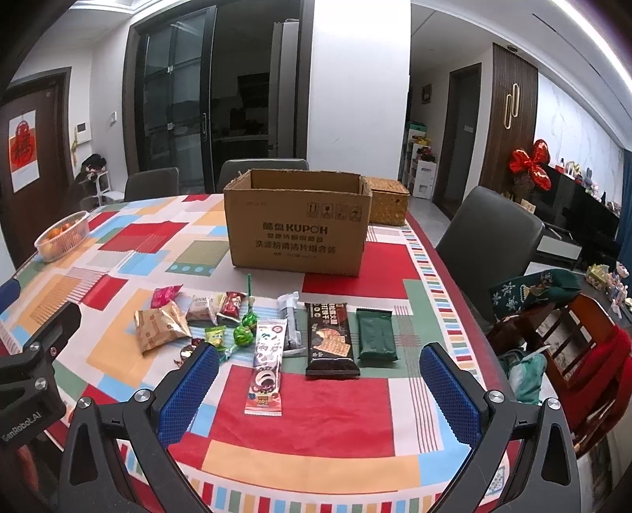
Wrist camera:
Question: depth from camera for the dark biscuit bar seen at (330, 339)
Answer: roughly 29.0 cm

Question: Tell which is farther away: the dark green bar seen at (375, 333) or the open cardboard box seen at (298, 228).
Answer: the open cardboard box

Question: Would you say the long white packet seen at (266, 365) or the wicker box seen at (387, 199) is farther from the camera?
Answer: the wicker box

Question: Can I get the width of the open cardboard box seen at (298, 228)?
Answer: roughly 22.7 cm

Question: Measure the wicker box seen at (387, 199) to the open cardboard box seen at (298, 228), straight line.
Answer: roughly 32.1 cm

